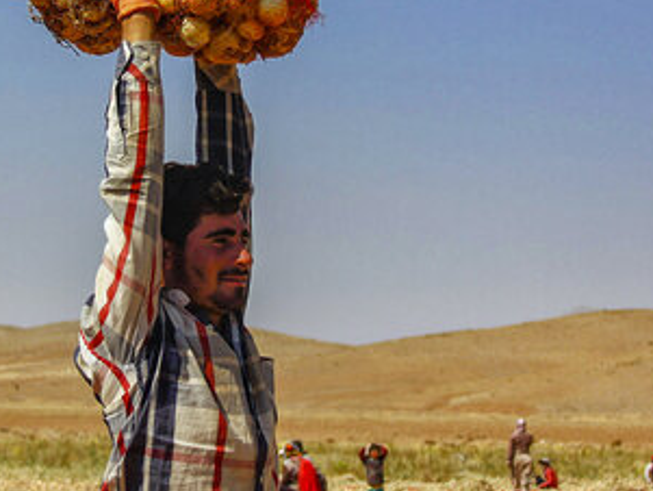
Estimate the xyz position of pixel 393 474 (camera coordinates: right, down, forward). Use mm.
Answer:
(1220, 4190, 25098)

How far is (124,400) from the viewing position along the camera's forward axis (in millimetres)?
3179

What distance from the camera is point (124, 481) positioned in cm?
318

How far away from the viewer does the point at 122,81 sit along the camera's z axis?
3.20m

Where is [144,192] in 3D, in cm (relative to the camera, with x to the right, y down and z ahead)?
(-42, -12, 314)

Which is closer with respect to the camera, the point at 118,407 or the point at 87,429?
the point at 118,407

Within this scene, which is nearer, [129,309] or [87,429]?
[129,309]

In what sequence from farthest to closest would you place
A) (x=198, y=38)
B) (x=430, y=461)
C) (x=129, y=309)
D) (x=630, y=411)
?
(x=630, y=411)
(x=430, y=461)
(x=198, y=38)
(x=129, y=309)

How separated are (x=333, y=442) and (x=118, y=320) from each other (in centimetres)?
3670

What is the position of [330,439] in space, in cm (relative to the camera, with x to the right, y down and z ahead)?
(11, 571, 4019)

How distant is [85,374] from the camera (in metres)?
3.22

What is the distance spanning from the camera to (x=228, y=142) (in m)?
3.90

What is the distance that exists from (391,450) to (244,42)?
99.6ft

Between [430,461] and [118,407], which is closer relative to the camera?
[118,407]

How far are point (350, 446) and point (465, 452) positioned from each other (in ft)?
14.6

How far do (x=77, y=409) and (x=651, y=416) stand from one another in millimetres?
26042

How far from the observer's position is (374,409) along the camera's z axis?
70.2 meters

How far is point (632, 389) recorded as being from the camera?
6977 centimetres

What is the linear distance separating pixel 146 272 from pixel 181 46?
864mm

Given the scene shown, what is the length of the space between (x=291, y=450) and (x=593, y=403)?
52473 millimetres

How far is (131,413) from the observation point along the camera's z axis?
10.3ft

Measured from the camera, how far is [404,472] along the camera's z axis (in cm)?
2576

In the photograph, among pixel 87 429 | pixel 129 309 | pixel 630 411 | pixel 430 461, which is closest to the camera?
pixel 129 309
